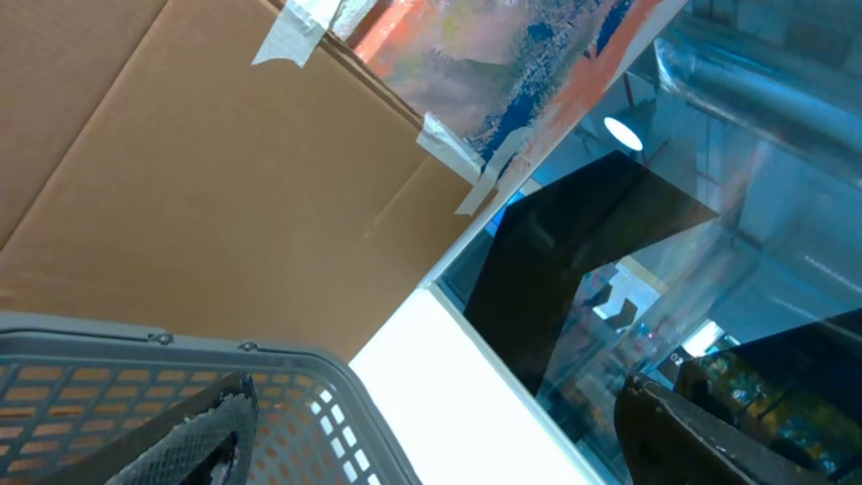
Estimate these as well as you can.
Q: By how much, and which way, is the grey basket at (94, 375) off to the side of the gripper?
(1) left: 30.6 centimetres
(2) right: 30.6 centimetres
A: 1
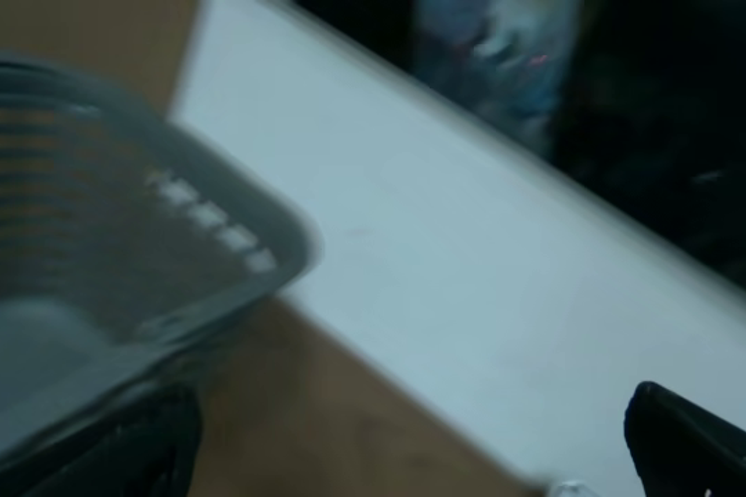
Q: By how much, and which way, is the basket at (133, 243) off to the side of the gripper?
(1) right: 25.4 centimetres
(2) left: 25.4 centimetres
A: 2
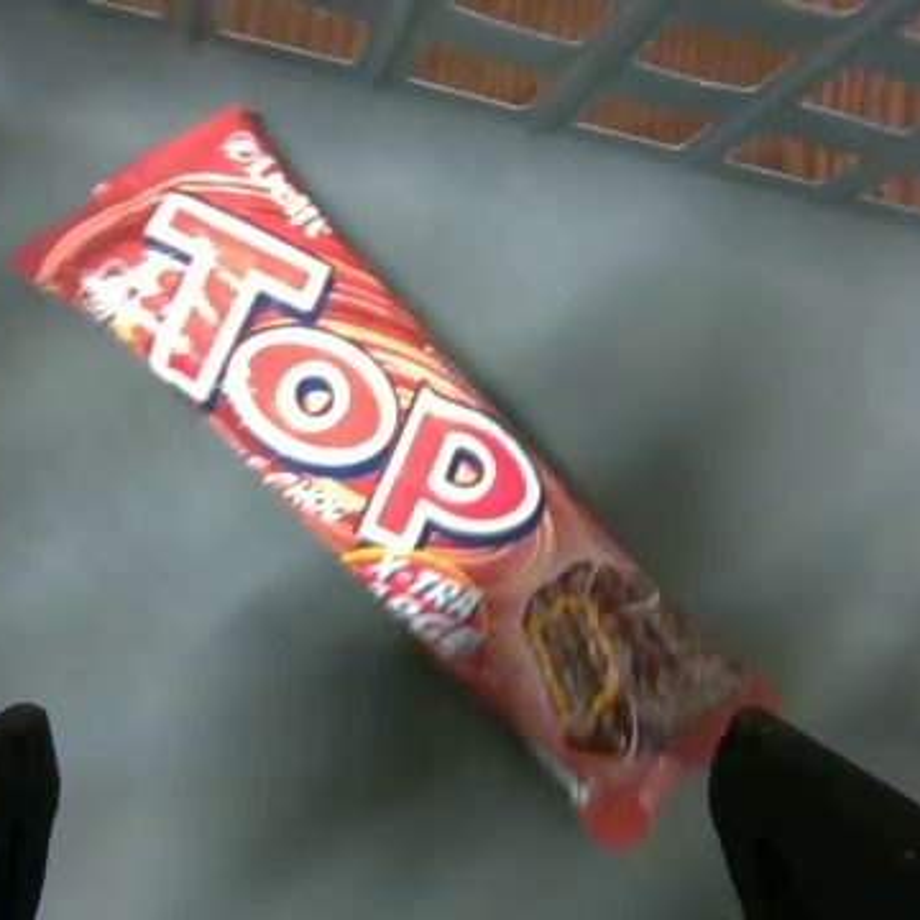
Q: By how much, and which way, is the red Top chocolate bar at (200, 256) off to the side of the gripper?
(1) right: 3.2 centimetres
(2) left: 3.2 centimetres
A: 2
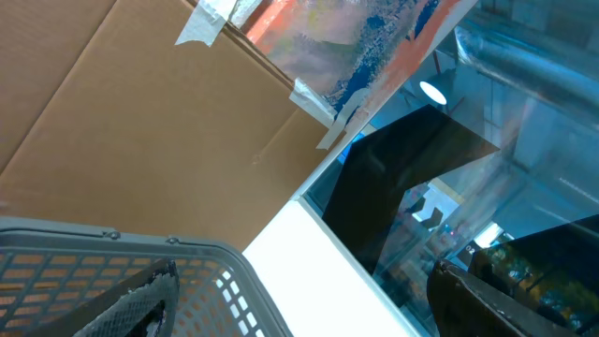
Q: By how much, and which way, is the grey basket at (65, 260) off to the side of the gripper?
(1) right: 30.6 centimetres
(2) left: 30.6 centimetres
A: 2
